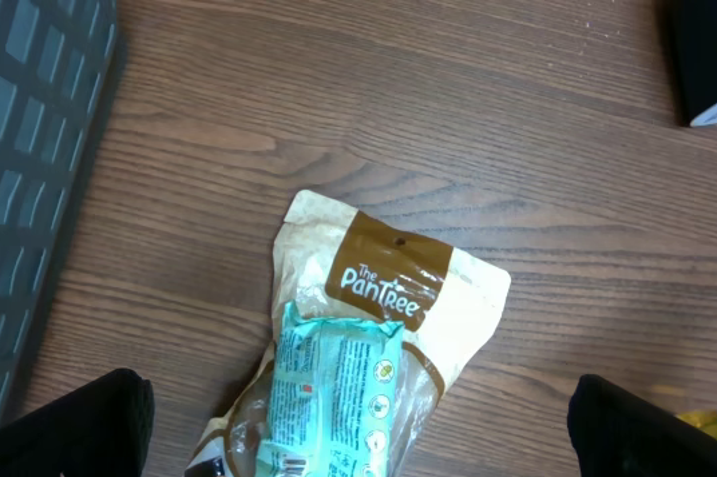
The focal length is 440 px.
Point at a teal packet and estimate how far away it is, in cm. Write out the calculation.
Location: (327, 440)
Edge pixels: (272, 391), (393, 404)
Span in the image = sqrt((393 - 272)^2 + (404 - 391)^2) = 122 px
Real span: about 6.9 cm
Distance from the camera = focal length * real span / span in the image = 440 * 6.9 / 122 = 24.9 cm
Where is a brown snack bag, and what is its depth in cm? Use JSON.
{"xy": [361, 269], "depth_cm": 27.1}
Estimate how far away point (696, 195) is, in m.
0.328
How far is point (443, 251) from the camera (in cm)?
28.5
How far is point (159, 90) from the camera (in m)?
0.306
